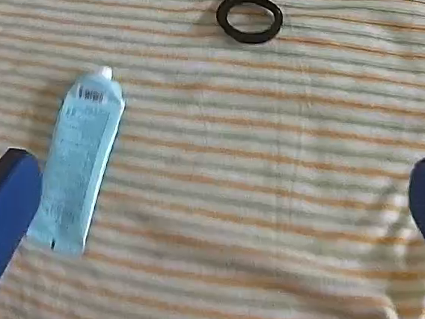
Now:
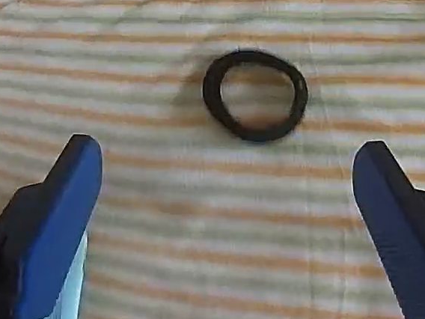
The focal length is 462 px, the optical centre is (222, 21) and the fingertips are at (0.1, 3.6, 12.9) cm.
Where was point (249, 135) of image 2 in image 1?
[245, 39]
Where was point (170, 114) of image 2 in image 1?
[192, 29]
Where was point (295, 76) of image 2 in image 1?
[276, 10]
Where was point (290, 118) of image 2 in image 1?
[272, 30]
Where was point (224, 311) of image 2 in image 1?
[218, 156]
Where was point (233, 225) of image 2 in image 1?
[229, 98]
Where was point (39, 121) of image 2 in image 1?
[95, 33]
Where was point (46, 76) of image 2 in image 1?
[103, 6]
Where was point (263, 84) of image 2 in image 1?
[254, 16]
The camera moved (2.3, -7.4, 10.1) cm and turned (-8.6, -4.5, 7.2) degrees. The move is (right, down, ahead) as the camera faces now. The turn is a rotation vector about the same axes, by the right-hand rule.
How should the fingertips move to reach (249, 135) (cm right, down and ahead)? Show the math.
Match in image 1: (245, 39)
Lens distortion: small
Without the rotation = (245, 39) rotated by (8.6, 4.5, -7.2) degrees = (280, -36)
Disparity in y = -36 - 135 = -171 px
Pixels from centre = -36 - 21 = -57 px
Depth = (focal length * move down - pixels from centre * move ahead) / disparity = (462 * (-7.4) - (-57) * 10.1) / (-171) = (-3418.8 - (-575.7)) / (-171) = -2843.1 / (-171) = 16.6 cm
Right of the camera = (x - centre x) * depth / focal length = (249 - 222) * 16.6 / 462 = 1.0 cm
Down from the camera = (y - centre y) * depth / focal length = (135 - 21) * 16.6 / 462 = 4.1 cm
Offset = (right, down, depth) - fingertips = (1.0, 4.1, 16.6) - (0.1, 3.6, 12.9) = (0.9, 0.5, 3.7) cm
Between the fingers? no
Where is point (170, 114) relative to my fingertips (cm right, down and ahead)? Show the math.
Match in image 1: (192, 29)
Lens distortion: small
Without the rotation = (192, 29) rotated by (8.6, 4.5, -7.2) degrees = (225, -39)
Disparity in y = -39 - 114 = -153 px
Pixels from centre = -39 - 21 = -60 px
Depth = (focal length * move down - pixels from centre * move ahead) / disparity = (462 * (-7.4) - (-60) * 10.1) / (-153) = (-3418.8 - (-606)) / (-153) = -2812.8 / (-153) = 18.4 cm
Right of the camera = (x - centre x) * depth / focal length = (170 - 222) * 18.4 / 462 = -2.1 cm
Down from the camera = (y - centre y) * depth / focal length = (114 - 21) * 18.4 / 462 = 3.7 cm
Offset = (right, down, depth) - fingertips = (-2.1, 3.7, 18.4) - (0.1, 3.6, 12.9) = (-2.2, 0.1, 5.5) cm
Between the fingers? no
